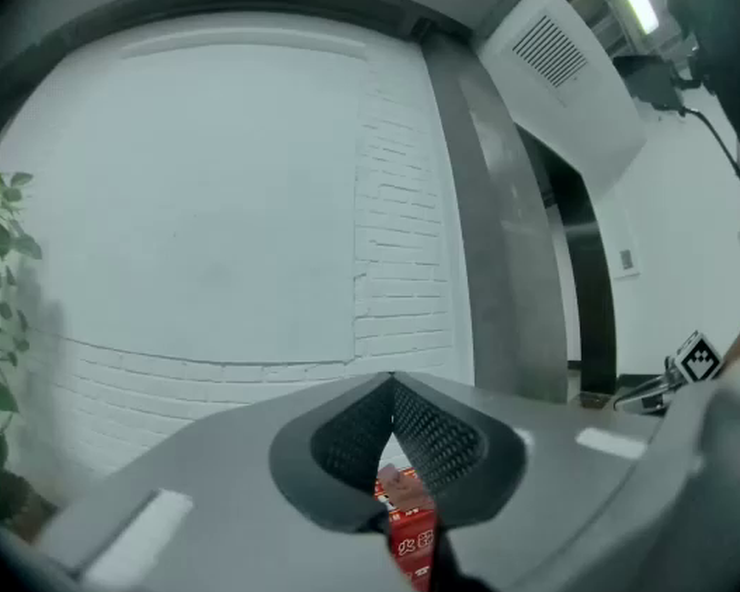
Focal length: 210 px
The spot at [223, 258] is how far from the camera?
52.5 cm from the camera.
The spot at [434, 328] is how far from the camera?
80.8 cm from the camera.
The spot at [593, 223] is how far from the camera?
89.8 cm from the camera.
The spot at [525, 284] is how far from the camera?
60.9 cm from the camera.
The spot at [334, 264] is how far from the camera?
66.4 cm from the camera.
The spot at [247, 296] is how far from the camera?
54.5 cm from the camera.
